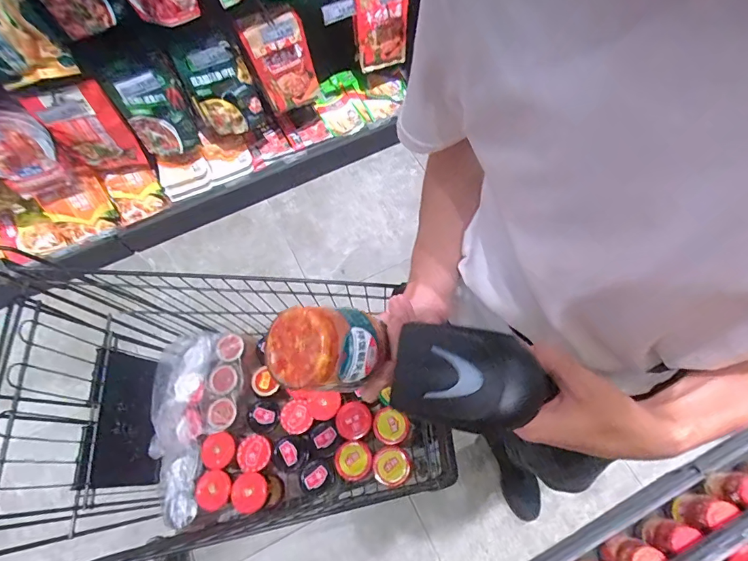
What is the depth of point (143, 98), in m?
1.145
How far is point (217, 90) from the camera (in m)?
1.200
